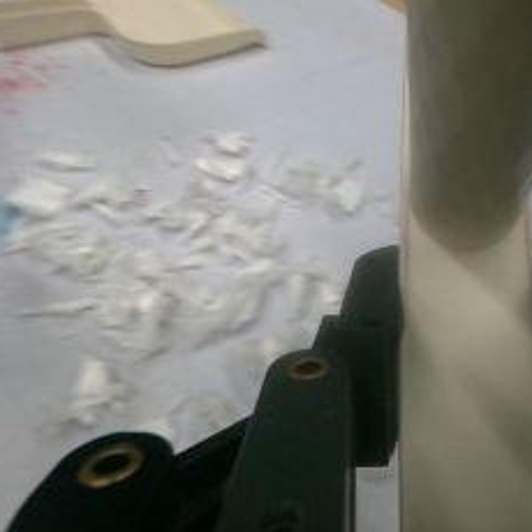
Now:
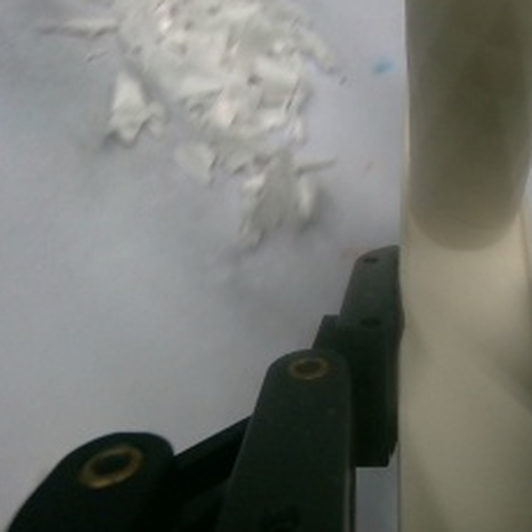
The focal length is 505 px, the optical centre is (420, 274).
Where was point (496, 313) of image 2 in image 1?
moved
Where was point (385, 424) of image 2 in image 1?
on the gripper
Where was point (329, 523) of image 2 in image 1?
on the gripper
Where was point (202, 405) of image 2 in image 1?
out of view
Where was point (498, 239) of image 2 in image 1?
moved
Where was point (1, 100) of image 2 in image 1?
out of view
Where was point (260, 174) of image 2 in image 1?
hidden
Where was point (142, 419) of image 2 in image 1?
out of view
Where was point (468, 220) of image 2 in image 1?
moved
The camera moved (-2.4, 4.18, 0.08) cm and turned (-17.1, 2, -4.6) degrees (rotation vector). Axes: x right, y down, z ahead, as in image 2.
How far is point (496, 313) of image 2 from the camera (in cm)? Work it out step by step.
In image 1: it moved, so can't triangulate
Depth: about 9.1 cm
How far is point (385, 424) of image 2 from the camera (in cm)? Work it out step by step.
In image 1: it moves with the camera, so can't triangulate
Depth: about 7.9 cm
